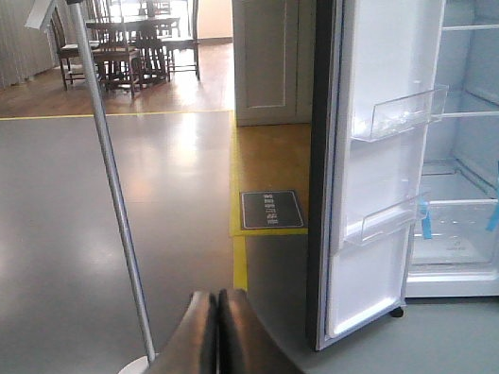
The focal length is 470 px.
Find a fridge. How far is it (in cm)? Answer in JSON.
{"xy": [421, 127], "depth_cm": 118.7}
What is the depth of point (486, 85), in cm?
155.7
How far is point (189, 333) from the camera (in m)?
0.092
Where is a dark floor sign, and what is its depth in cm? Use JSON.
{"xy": [274, 208], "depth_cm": 231.5}
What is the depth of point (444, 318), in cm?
147.8
